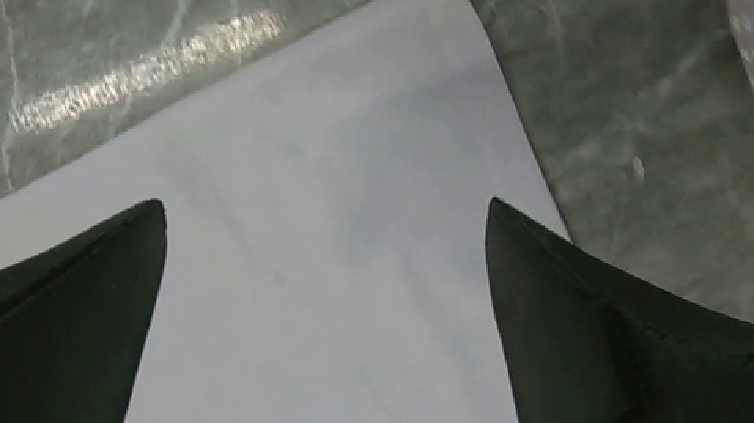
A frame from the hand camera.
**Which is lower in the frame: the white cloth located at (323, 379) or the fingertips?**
The white cloth located at (323, 379).

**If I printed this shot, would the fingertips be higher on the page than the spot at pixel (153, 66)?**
No.

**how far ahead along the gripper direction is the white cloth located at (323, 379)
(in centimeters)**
1.2 centimeters.

